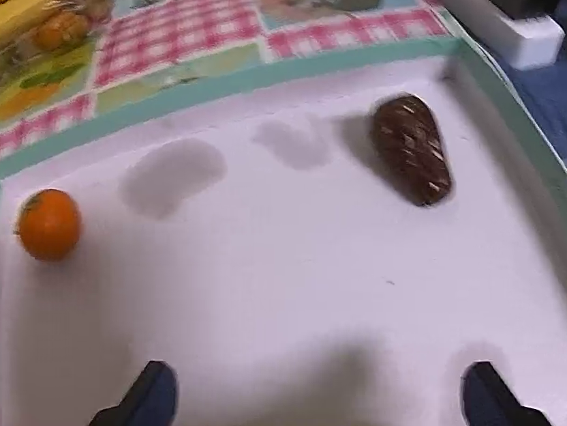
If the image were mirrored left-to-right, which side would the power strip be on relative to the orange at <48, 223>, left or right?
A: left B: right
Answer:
A: left
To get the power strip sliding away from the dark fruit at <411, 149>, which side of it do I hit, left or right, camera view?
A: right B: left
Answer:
B: left
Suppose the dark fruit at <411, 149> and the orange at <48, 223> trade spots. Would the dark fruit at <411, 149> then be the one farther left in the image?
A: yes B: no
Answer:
A: yes
